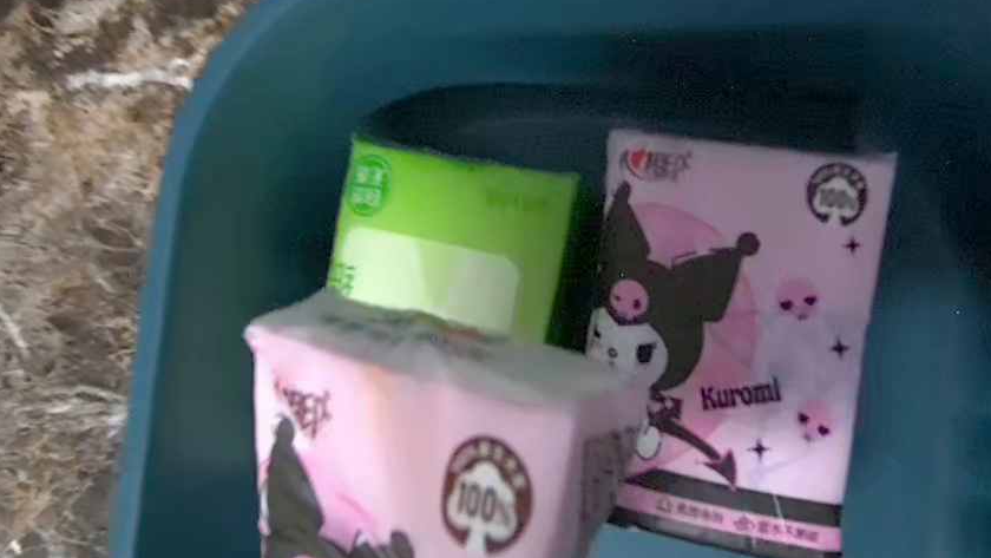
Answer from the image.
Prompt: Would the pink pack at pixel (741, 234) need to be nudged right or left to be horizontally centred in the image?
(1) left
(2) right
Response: (1)

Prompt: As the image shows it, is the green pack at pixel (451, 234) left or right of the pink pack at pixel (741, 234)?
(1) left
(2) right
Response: (1)

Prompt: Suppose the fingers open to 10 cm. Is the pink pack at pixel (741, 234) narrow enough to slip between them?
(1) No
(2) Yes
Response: (2)

